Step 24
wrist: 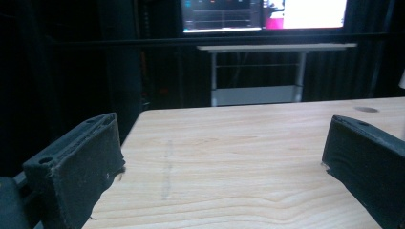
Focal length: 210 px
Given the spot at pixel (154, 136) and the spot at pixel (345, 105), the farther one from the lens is the spot at pixel (345, 105).
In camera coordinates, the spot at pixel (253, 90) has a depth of 1711 millimeters.
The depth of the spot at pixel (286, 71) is 1598 millimeters.
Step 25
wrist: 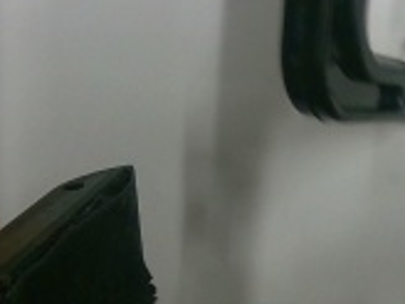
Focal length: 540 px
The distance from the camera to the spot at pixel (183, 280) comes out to 117 millimeters.
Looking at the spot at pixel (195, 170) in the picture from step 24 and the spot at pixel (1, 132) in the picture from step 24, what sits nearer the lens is the spot at pixel (195, 170) in the picture from step 24.
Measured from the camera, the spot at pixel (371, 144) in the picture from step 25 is 99 millimeters away.
